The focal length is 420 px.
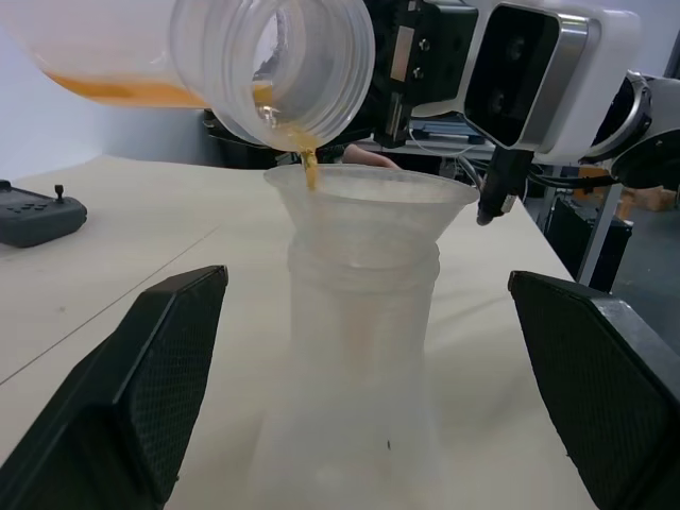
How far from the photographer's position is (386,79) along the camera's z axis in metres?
0.156

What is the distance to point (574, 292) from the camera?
3.01 inches

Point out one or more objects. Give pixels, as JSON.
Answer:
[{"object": "bottle", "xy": [356, 373]}]

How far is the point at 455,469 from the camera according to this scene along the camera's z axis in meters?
0.195

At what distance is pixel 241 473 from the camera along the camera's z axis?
18.7 cm

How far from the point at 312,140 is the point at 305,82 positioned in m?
0.020

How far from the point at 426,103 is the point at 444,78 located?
0.44 inches

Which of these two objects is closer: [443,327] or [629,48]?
[629,48]

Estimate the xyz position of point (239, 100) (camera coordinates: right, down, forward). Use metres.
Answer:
(-0.028, -0.044, 0.115)

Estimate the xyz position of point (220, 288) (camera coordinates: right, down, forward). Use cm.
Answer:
(-2.7, 0.7, 9.6)

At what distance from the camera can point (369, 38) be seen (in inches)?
5.53

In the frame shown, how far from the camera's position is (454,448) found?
20.5 cm

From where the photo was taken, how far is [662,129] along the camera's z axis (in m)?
0.260

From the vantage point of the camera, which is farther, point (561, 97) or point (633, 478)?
point (561, 97)

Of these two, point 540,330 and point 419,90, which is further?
point 419,90

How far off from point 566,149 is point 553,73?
27 millimetres

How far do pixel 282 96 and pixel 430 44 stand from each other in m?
0.056

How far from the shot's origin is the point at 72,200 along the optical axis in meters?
0.482
